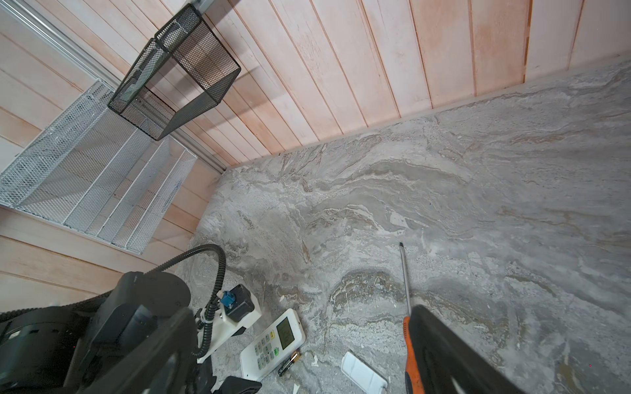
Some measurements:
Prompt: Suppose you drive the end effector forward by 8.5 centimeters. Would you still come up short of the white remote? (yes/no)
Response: Yes

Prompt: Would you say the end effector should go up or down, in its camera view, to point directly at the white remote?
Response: down

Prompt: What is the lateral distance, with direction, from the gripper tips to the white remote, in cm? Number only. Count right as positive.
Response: -3.3

